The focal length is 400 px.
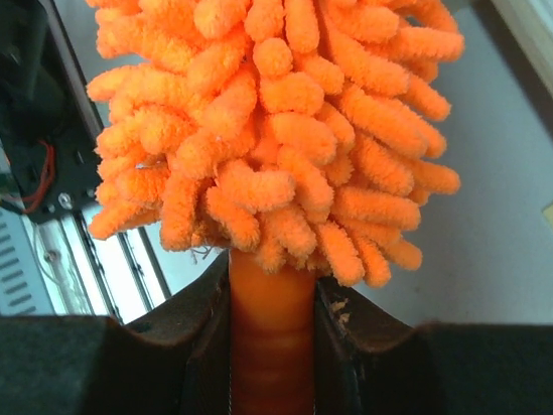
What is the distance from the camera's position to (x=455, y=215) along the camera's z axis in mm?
380

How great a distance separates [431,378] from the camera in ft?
0.112

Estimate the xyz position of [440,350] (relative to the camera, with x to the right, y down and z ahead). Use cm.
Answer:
(1.4, 1.2, 3.3)

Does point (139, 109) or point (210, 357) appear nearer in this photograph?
point (210, 357)

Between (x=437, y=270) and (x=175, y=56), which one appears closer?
(x=175, y=56)

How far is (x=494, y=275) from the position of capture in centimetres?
37.2

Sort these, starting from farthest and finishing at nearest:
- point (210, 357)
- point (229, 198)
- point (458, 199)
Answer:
point (458, 199), point (229, 198), point (210, 357)

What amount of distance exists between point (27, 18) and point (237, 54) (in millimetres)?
245

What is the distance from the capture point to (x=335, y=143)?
8.4 centimetres

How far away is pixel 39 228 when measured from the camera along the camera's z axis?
34.7cm

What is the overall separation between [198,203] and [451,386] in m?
0.072

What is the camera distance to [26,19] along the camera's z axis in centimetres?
25.5

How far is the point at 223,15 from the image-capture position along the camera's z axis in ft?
0.261

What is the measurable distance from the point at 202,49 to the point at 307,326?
0.239ft

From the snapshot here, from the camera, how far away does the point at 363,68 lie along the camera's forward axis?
0.089 m

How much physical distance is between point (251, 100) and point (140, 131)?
0.025 meters

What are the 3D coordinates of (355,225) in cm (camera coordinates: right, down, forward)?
(2.0, 0.5, 10.2)

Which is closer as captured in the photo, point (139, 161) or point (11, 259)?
point (139, 161)

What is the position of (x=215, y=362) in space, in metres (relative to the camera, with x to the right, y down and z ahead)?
(-0.011, 0.029, 0.074)

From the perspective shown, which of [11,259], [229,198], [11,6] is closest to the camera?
[229,198]

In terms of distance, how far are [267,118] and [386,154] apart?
0.029 meters

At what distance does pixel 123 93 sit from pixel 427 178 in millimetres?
77

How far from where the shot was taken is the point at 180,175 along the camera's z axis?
9.0 cm
